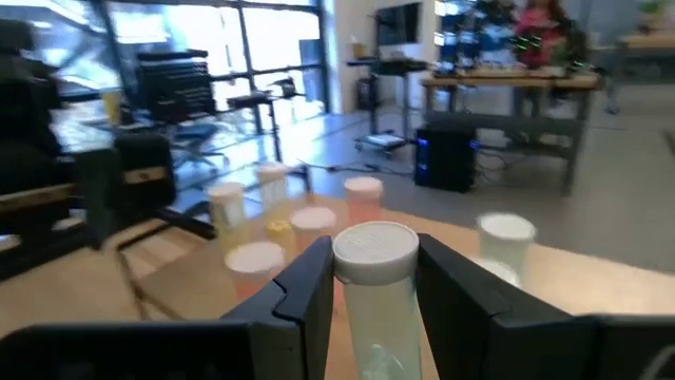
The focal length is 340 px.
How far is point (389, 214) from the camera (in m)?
0.334
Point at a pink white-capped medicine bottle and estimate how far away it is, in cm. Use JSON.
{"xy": [364, 188], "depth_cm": 23.8}
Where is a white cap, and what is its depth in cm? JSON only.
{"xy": [375, 246], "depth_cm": 9.7}
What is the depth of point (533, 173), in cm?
294.6
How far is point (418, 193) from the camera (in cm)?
272.7
